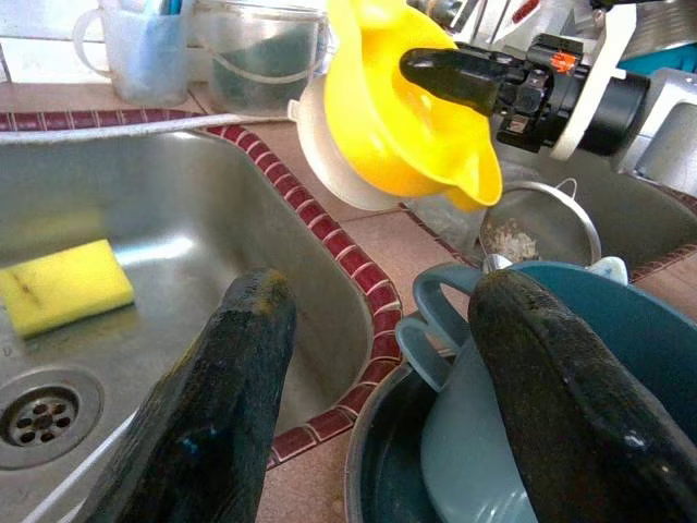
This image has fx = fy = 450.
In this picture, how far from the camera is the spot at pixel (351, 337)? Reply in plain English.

In camera coordinates, the spot at pixel (351, 337) has a depth of 30.1 cm.

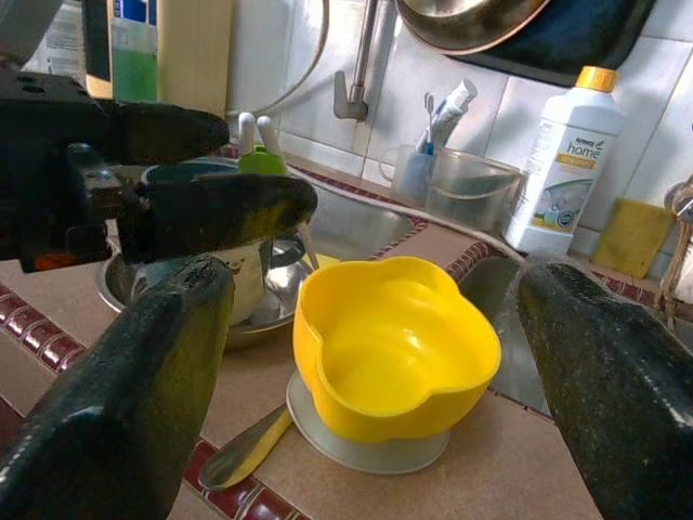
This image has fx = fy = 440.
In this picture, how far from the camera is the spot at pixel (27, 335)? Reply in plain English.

In camera coordinates, the spot at pixel (27, 335) has a depth of 27.4 cm.

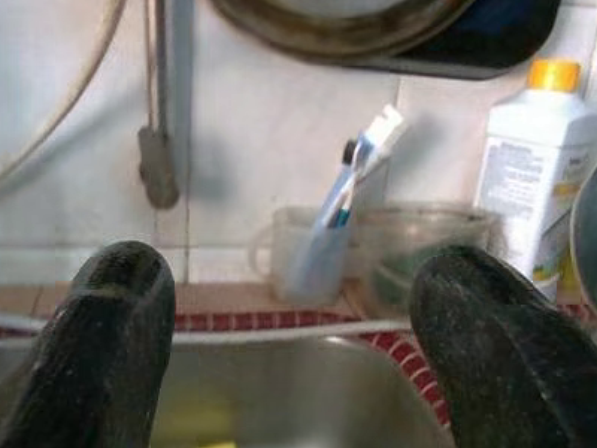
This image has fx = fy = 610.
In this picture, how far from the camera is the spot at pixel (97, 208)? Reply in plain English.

In camera coordinates, the spot at pixel (97, 208) has a depth of 51.9 cm.

